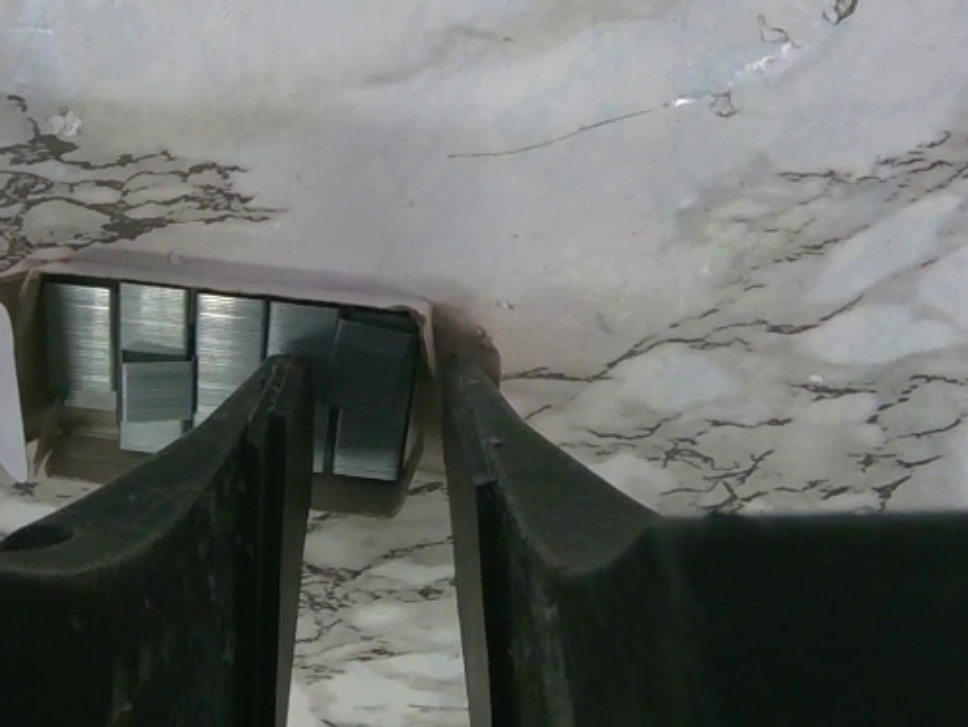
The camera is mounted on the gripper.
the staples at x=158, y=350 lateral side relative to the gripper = left
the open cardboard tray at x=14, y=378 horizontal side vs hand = left
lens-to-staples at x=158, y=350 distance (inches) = 6
